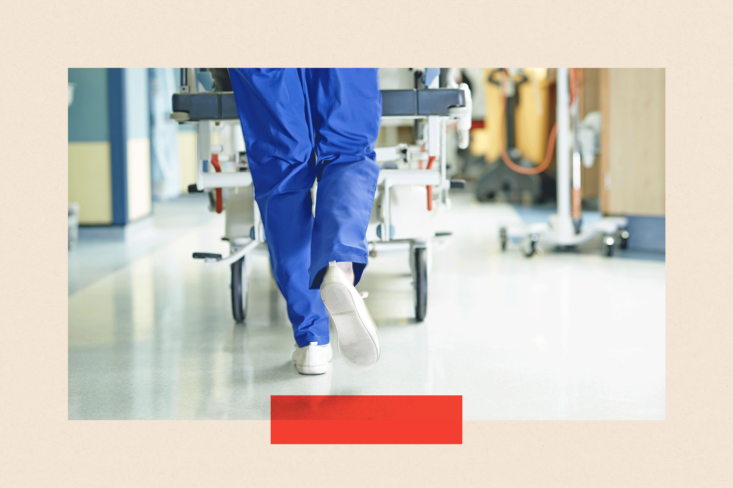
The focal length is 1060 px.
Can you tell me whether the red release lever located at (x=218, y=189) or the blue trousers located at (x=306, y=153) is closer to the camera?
blue trousers

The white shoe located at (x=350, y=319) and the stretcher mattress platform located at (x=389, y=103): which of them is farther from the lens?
stretcher mattress platform

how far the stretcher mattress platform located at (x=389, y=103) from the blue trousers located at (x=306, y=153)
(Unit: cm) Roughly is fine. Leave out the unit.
37

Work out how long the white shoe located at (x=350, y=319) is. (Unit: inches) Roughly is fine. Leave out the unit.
10

